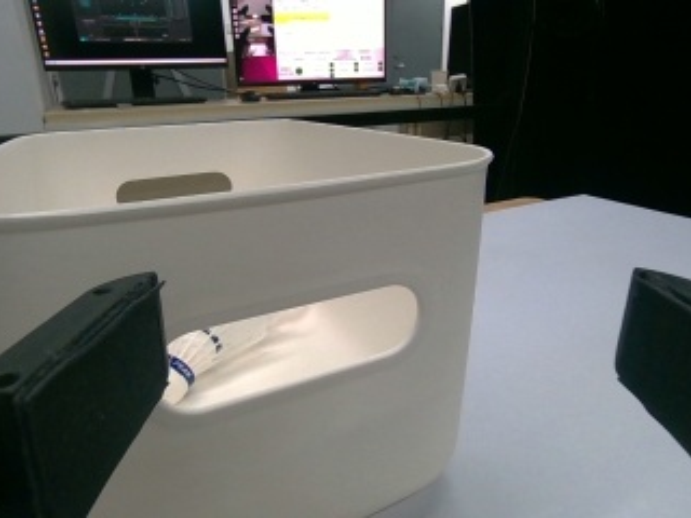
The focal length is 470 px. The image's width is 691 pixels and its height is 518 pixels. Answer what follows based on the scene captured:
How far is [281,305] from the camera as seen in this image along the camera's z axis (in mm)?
135

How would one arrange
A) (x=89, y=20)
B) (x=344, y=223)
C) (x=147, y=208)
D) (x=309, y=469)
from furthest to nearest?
(x=89, y=20), (x=309, y=469), (x=344, y=223), (x=147, y=208)

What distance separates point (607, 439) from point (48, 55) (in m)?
1.70

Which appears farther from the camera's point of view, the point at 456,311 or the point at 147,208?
the point at 456,311

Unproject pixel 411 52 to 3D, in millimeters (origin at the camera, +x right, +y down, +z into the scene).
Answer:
(472, -1480, 3358)

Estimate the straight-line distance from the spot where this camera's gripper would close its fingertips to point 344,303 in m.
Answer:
0.22

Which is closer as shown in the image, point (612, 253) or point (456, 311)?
point (456, 311)

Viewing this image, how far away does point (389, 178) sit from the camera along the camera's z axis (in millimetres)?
139

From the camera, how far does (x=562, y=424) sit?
251mm

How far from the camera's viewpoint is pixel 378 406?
171 mm

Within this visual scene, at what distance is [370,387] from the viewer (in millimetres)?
165

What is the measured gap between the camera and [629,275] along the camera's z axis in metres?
0.43

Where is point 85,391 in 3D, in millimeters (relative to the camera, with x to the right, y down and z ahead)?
(-36, 18, 64)

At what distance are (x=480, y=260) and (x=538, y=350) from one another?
17.4cm

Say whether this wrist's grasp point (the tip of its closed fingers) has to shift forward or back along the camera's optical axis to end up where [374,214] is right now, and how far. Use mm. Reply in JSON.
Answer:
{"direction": "forward", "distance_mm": 27}

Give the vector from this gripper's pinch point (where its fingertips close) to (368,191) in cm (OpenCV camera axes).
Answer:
(-0.2, -2.7, 2.3)

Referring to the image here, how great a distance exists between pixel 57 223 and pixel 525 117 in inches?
62.51

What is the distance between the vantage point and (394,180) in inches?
5.52

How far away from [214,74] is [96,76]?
479mm

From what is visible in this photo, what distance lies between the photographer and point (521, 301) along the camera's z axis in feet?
1.28

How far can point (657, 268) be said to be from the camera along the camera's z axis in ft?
1.47

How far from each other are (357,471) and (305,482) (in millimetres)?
22

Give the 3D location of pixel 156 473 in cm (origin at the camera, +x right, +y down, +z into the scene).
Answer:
(-5.5, 6.3, 13.5)

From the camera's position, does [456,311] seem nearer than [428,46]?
Yes

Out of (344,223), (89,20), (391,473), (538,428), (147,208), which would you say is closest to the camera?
(147,208)

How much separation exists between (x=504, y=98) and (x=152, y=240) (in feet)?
5.20

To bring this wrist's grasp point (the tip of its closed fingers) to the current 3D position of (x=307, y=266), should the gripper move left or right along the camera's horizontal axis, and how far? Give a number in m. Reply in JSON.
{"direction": "left", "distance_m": 0.020}
